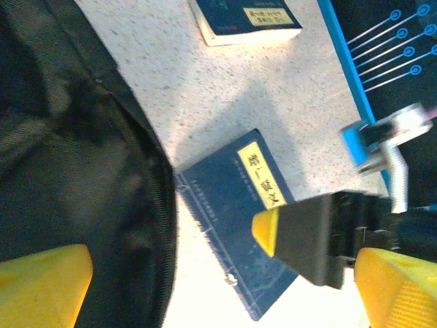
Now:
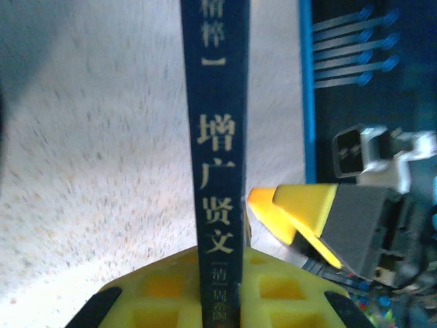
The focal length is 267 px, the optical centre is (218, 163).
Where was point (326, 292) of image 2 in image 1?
on the gripper
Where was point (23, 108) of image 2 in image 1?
hidden
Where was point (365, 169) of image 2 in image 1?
moved
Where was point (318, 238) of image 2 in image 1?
moved
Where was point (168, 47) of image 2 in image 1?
[237, 105]
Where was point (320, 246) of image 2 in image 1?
moved
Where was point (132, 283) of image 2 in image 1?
on the gripper
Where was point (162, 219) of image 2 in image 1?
hidden
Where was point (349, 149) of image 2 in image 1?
moved
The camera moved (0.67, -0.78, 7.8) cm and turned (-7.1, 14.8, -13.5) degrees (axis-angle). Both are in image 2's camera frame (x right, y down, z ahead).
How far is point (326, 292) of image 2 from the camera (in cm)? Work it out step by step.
In image 1: it moves with the camera, so can't triangulate
Depth: about 6.1 cm
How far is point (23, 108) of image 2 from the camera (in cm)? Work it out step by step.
In image 1: hidden, so can't triangulate
Depth: about 17.0 cm
